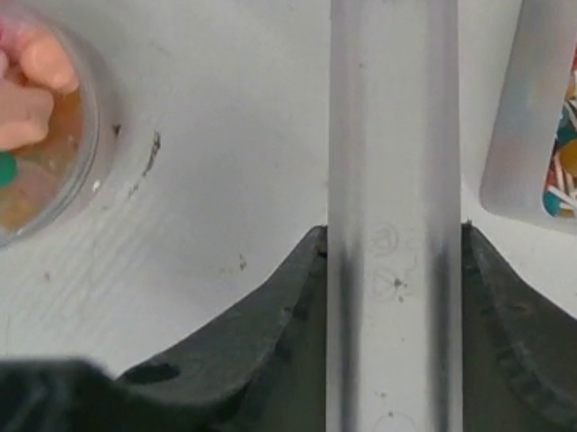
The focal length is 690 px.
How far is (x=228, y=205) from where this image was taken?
283 millimetres

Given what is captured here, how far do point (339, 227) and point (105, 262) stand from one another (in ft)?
0.568

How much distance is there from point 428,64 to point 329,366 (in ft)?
0.185

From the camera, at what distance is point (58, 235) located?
277 millimetres

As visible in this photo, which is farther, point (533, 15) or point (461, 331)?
point (533, 15)

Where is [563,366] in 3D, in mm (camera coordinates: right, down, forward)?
(30, 17, 73)

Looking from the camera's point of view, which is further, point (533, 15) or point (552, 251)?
point (552, 251)

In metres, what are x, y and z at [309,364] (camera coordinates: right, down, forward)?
(0.003, 0.019, 0.093)

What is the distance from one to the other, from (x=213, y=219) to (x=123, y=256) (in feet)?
0.119

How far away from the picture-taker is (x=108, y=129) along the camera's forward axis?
27.6 centimetres

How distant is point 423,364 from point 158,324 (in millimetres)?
182

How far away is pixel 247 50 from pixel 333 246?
17.4 cm

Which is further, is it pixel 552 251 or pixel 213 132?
pixel 552 251

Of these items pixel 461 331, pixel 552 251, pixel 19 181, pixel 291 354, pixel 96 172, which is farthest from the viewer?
pixel 552 251

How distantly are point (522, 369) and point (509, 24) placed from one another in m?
0.256

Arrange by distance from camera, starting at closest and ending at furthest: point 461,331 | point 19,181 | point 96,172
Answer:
1. point 461,331
2. point 19,181
3. point 96,172

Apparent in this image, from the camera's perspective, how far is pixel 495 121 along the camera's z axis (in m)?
0.296

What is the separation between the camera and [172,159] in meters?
0.280

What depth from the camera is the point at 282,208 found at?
0.939 feet

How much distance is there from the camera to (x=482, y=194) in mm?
294

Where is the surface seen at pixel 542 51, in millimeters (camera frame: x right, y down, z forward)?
(104, -67, 265)

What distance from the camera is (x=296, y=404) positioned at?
0.082 metres

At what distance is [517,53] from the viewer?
29.0cm
